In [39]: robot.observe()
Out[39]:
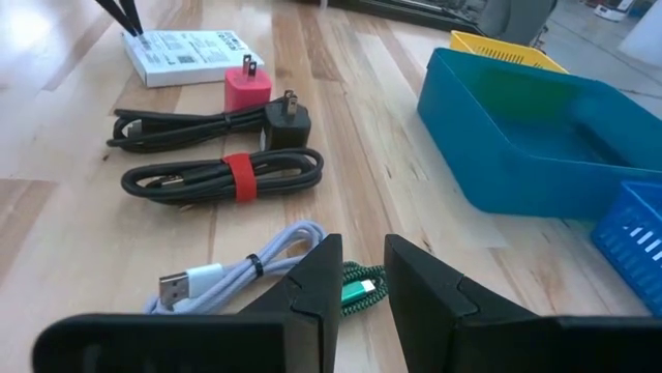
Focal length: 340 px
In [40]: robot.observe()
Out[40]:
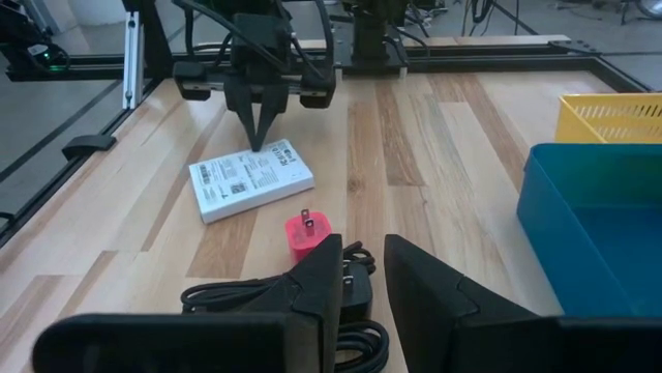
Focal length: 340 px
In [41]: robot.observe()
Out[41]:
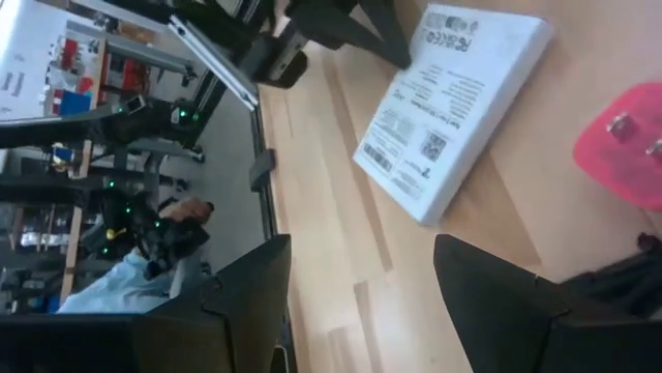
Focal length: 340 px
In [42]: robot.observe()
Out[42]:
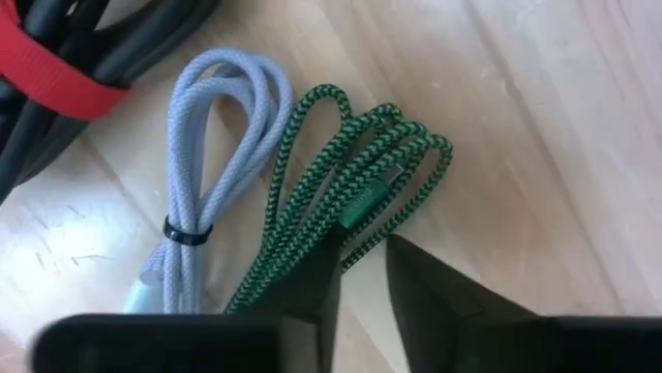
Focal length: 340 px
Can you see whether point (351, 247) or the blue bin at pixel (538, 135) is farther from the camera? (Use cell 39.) blue bin at pixel (538, 135)
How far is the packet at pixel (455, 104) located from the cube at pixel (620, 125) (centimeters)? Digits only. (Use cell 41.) 9.1
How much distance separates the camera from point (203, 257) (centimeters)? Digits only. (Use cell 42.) 11.1
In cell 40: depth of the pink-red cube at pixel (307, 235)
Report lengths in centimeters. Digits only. 25.8
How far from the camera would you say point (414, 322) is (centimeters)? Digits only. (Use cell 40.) 7.9
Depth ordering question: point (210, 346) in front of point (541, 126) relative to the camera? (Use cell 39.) yes
